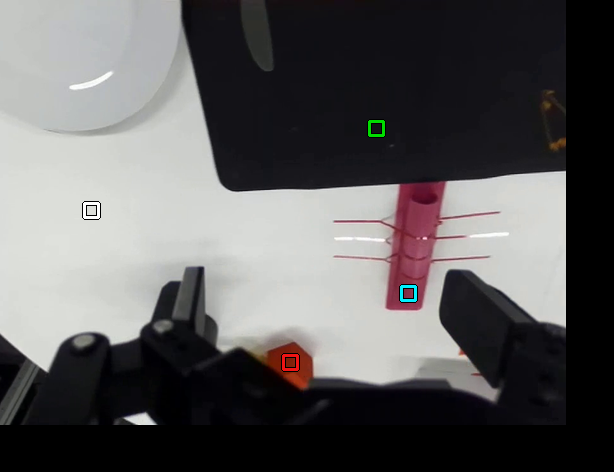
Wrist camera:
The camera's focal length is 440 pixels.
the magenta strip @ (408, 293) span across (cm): 4
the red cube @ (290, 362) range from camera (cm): 61
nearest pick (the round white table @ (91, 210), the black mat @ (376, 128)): black mat
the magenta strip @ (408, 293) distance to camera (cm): 50
